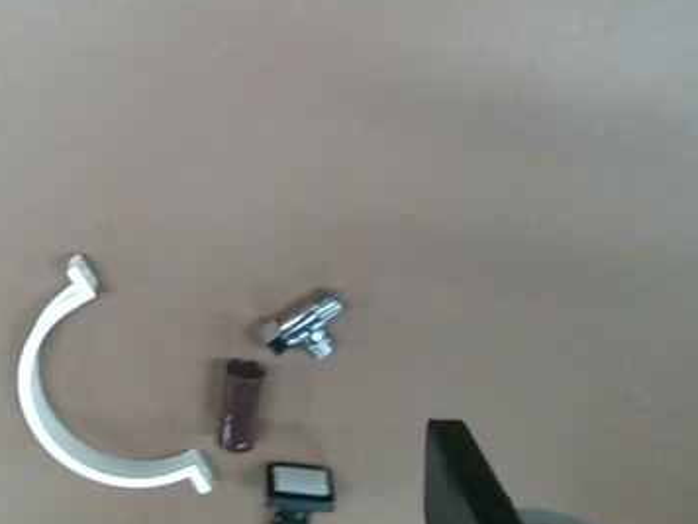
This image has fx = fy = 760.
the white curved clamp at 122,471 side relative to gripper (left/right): Left
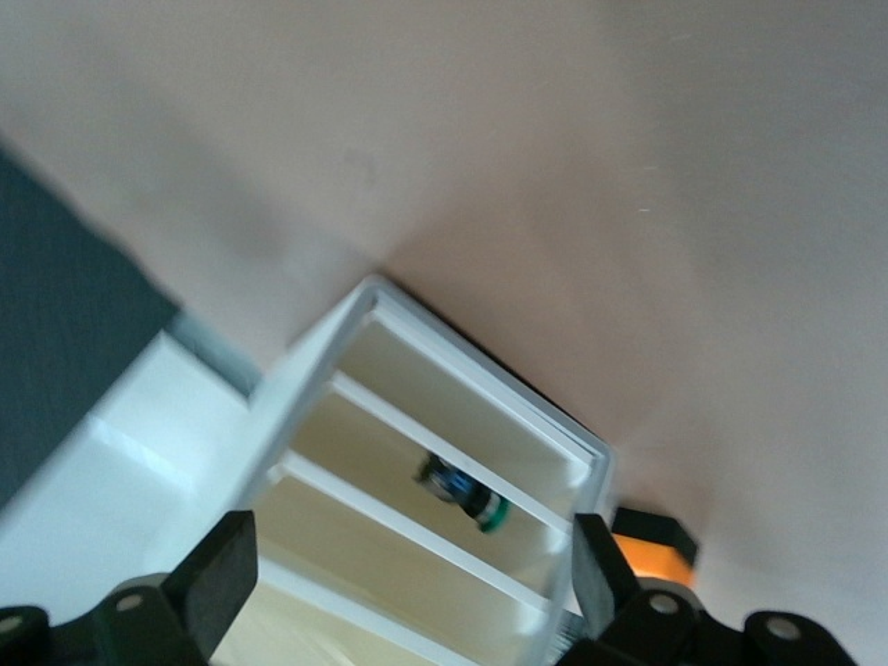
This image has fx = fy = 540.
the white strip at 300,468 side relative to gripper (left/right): Left
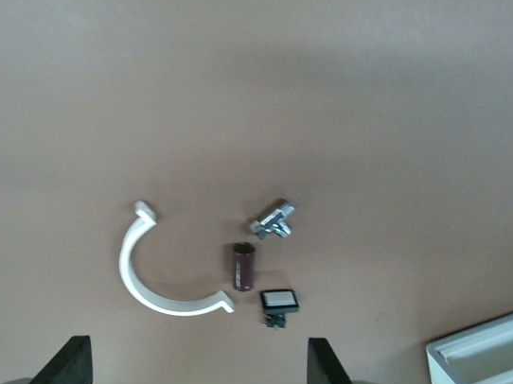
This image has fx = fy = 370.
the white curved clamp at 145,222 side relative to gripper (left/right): Left
